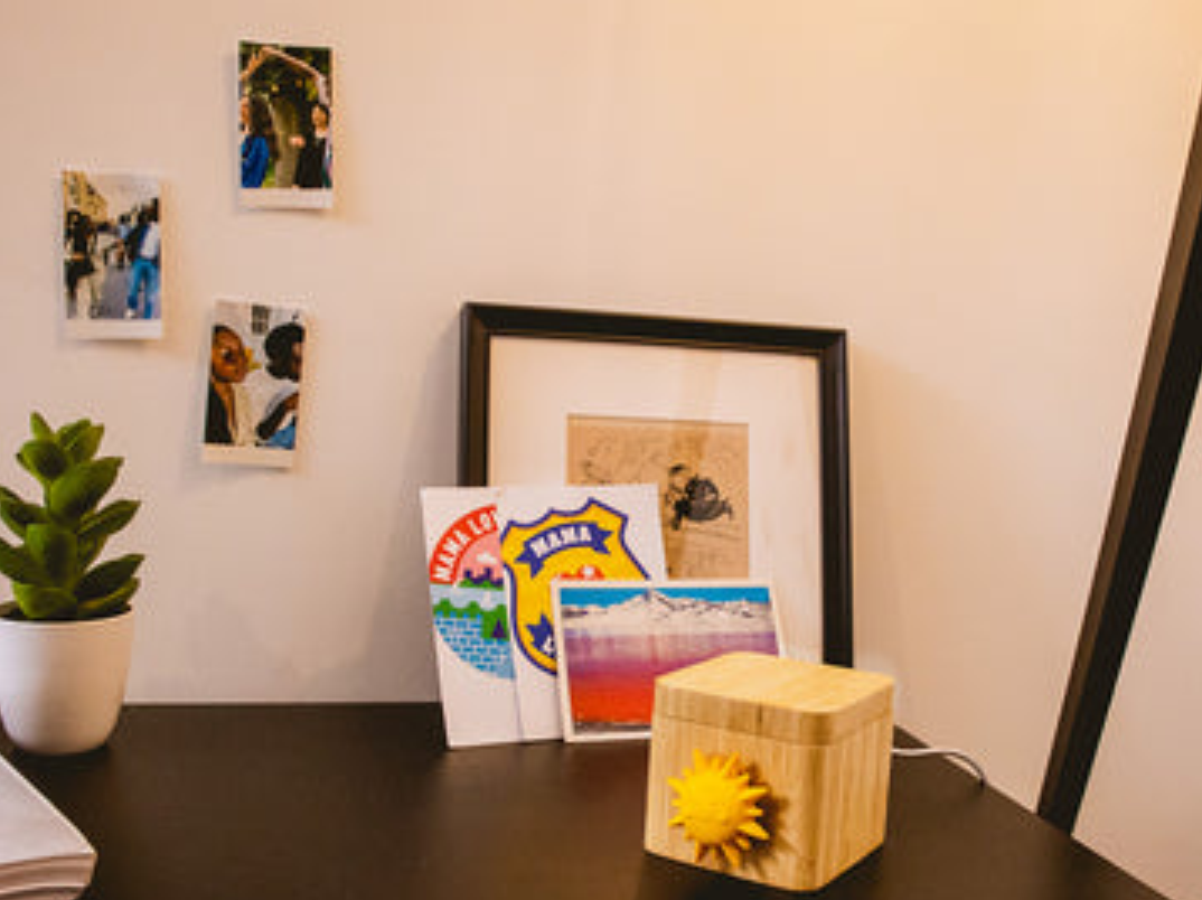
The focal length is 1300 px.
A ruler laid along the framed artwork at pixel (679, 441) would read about 24.7cm.
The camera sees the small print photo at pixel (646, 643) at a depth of 66.2cm.
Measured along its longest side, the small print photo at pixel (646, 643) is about 11.6cm.
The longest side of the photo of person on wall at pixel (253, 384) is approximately 8.4cm.
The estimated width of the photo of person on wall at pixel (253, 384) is 4.8cm.
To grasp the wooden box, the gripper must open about 9.4cm.
